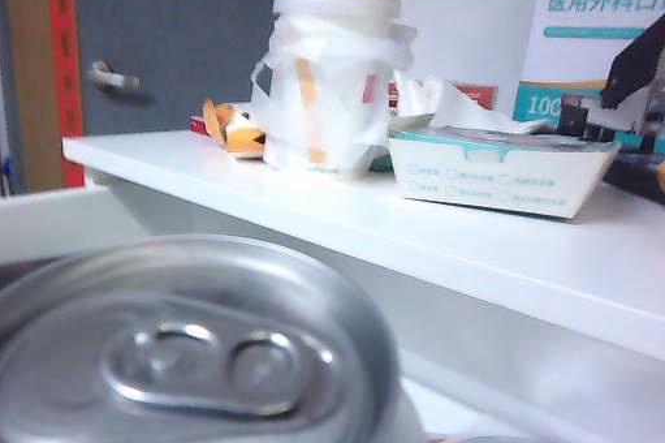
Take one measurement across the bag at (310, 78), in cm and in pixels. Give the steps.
True size ≈ 10.7 cm
Endpoints: (253, 74), (388, 84)
Size in the image = sqrt((388 - 253)^2 + (84 - 74)^2) = 135 px
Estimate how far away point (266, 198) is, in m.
0.392
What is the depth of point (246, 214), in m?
0.403
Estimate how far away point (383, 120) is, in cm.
42.6
